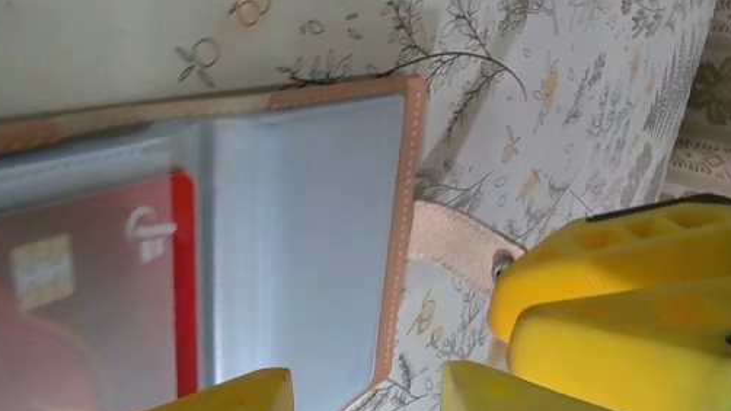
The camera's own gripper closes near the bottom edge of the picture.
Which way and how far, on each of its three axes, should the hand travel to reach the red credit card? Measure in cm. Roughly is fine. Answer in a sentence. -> Measured from the fingertips in the gripper frame, the red credit card lies 5 cm to the left, 1 cm up and 0 cm forward.
